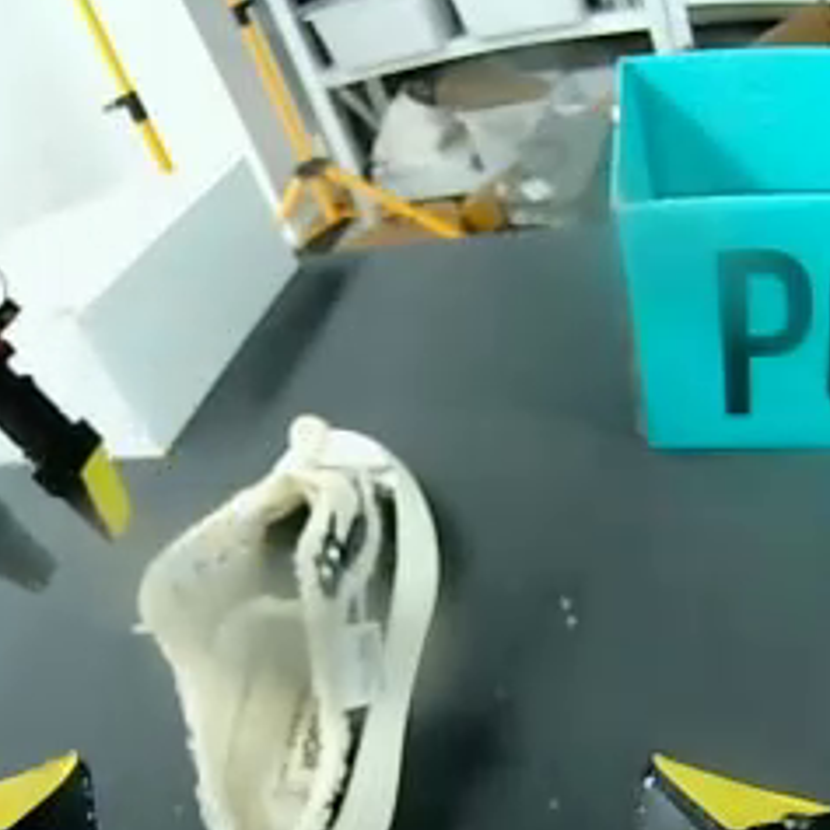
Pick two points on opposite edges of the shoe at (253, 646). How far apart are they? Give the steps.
Actual size ~ 13.1 cm
Endpoints: (138, 623), (419, 679)
Size in the image = sqrt((419 - 138)**2 + (679 - 623)**2) = 287 px
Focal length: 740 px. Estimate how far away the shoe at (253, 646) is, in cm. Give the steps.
Depth = focal length * actual size / size in the image = 740 * 13.1 / 287 = 33.8 cm
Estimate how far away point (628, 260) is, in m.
0.329
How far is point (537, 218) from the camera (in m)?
1.718
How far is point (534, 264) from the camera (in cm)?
59.8
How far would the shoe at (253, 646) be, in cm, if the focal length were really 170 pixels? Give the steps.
Depth = focal length * actual size / size in the image = 170 * 13.1 / 287 = 7.8 cm
